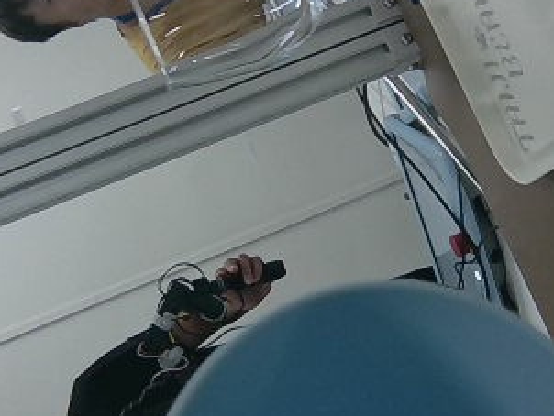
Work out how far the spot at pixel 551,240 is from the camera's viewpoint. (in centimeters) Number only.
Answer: 56.5
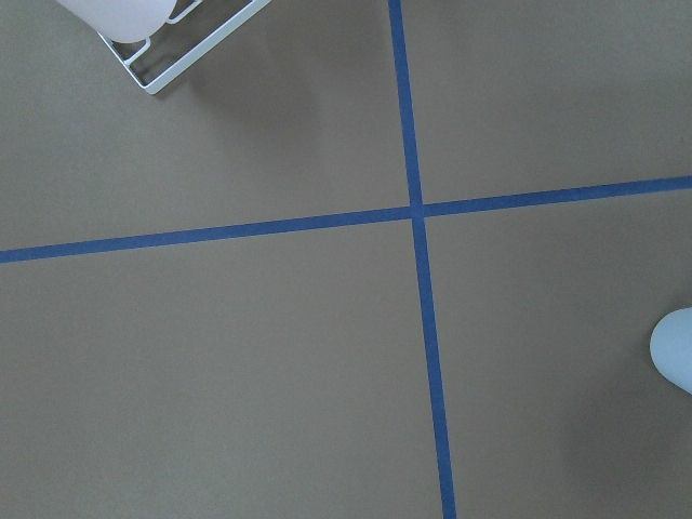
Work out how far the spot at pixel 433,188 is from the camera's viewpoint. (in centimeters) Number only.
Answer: 39.3
